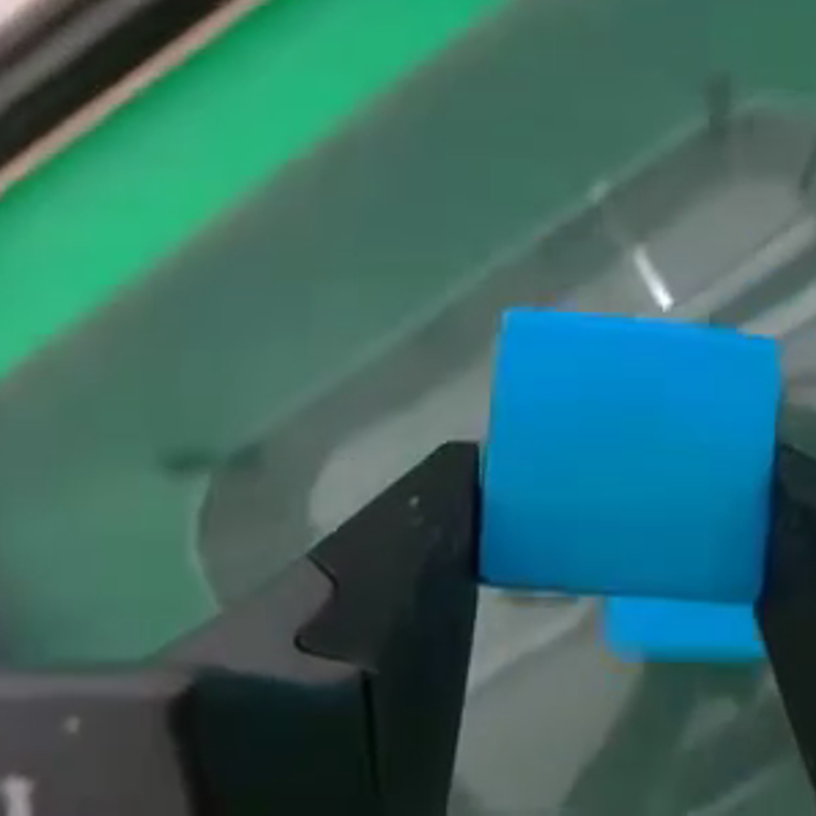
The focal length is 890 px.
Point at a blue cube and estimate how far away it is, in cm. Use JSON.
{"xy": [633, 453], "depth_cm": 9.3}
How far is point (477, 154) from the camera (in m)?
0.195
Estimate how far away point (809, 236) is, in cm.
19.4
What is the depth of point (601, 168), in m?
0.201
